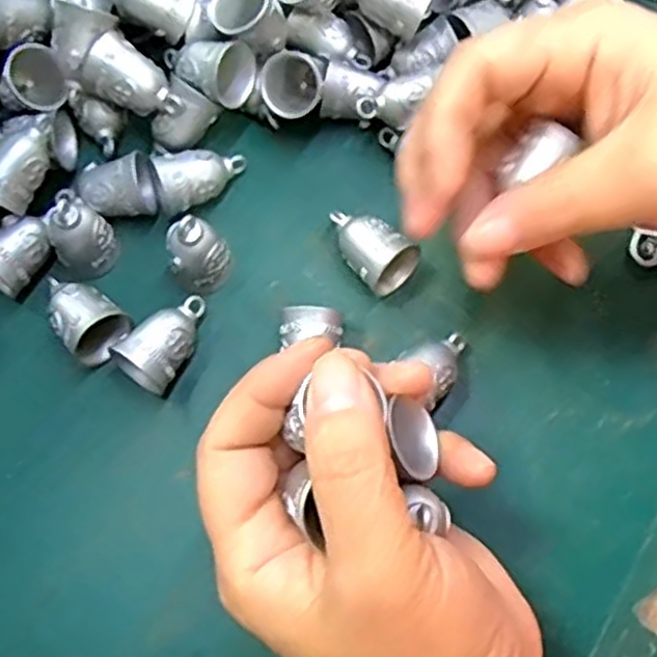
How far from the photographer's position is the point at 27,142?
28.0 cm

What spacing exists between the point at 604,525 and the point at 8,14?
290 millimetres

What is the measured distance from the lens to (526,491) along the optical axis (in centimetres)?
26.9

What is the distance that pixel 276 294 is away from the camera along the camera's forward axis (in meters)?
0.298

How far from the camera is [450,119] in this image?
21.7 cm

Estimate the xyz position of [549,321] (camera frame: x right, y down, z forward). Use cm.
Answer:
(8.6, -0.3, 29.3)

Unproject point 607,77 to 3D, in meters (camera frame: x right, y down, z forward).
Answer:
(0.078, -0.071, 0.211)

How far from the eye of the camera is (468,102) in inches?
8.48

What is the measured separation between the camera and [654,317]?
0.293 meters

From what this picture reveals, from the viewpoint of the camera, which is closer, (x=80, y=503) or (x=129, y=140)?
(x=80, y=503)

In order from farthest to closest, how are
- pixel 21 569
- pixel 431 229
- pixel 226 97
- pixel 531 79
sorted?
pixel 226 97 → pixel 21 569 → pixel 431 229 → pixel 531 79

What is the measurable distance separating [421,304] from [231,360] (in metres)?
0.077

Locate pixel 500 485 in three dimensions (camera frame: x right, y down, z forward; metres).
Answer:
(0.062, 0.056, 0.270)

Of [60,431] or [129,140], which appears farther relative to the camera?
[129,140]

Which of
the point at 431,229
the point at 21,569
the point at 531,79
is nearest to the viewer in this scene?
the point at 531,79

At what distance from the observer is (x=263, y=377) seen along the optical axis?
7.92 inches

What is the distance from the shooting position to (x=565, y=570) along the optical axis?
25.9cm

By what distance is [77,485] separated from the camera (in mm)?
277

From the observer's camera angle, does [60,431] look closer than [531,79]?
No

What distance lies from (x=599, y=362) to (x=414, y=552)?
148 millimetres

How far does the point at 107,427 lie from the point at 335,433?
0.131 m
